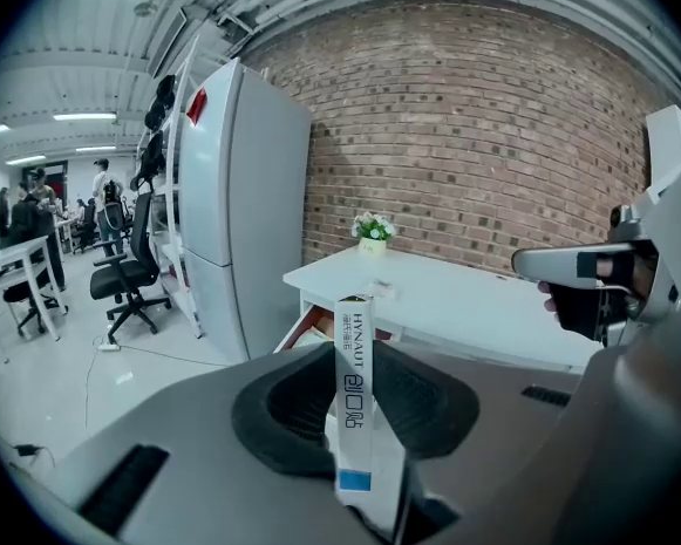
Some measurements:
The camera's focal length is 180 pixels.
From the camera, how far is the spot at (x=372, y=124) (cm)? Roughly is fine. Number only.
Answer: 75
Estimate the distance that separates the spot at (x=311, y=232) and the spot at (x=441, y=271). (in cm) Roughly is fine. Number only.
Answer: 81
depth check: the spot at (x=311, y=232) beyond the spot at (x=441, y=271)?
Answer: yes
